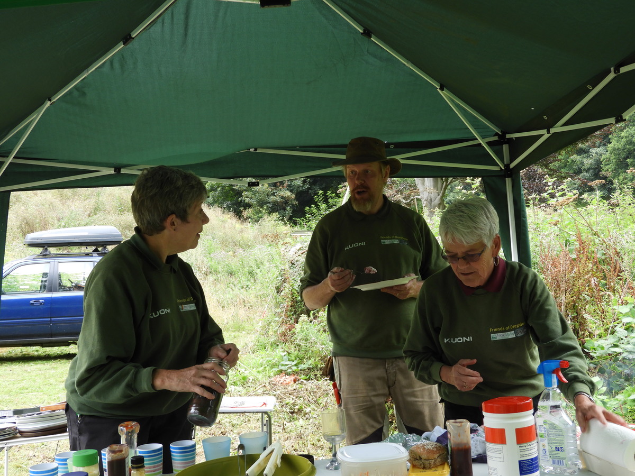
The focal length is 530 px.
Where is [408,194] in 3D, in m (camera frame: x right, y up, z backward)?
(1.99, 0.94, -11.62)

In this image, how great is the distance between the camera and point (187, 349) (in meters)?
2.15

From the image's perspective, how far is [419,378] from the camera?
80.7 inches

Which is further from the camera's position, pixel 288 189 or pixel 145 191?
pixel 288 189

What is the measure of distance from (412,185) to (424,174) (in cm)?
845

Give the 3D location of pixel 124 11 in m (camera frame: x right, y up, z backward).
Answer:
(-0.88, 1.03, -2.43)

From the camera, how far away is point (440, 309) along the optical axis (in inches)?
81.6

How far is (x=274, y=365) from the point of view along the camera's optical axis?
7.84m

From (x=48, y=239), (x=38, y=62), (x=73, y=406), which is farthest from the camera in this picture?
(x=48, y=239)

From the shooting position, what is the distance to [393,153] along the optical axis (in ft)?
12.7

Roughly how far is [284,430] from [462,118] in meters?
4.30

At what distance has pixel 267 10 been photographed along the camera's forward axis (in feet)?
8.37

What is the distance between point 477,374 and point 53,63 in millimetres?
2336

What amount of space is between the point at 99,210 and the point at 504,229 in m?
15.2

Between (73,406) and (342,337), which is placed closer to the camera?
(73,406)

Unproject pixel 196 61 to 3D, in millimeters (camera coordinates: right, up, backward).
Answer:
(-654, 951, -2875)

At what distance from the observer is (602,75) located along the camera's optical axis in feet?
7.99

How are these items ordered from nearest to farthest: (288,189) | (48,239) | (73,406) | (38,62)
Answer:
(73,406)
(38,62)
(48,239)
(288,189)

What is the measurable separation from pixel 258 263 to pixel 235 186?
4816 mm

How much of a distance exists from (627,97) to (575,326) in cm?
437

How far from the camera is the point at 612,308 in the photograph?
5762 millimetres

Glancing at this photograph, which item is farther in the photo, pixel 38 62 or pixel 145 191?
pixel 38 62

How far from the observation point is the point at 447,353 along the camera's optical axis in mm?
2051
